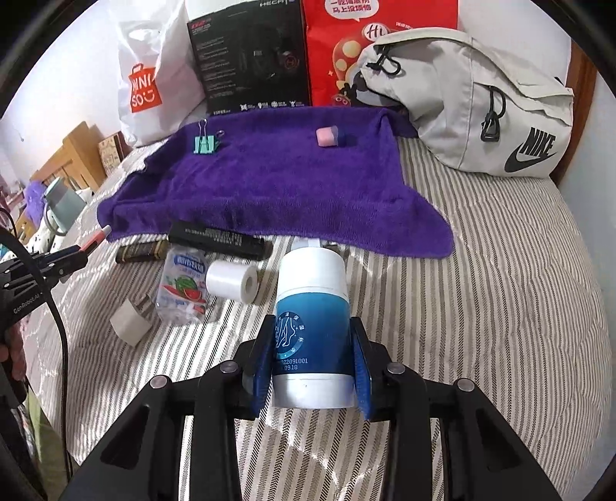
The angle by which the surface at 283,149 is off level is 1°.
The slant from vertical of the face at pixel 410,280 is 90°.
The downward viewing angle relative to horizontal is 54°.
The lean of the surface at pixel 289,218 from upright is 5°.
